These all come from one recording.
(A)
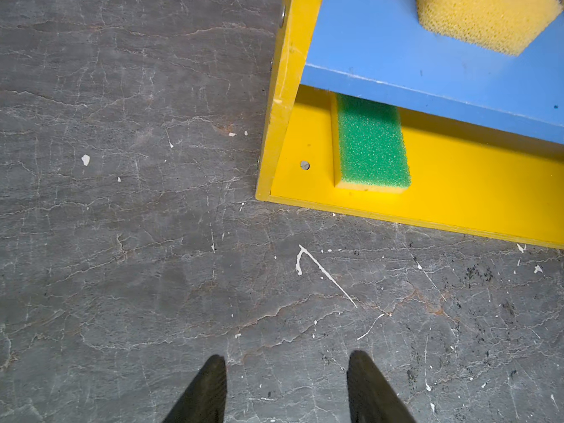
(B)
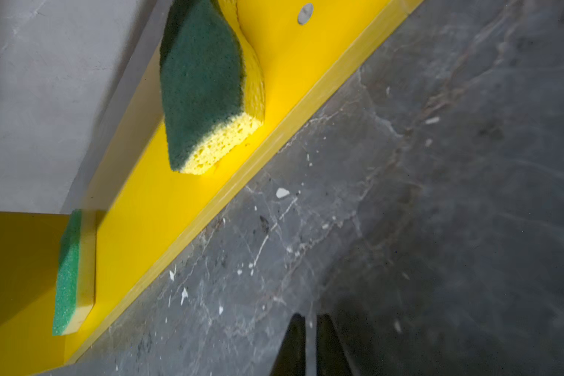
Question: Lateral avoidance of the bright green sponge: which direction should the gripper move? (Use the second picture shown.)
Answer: right

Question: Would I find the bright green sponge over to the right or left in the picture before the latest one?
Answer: right

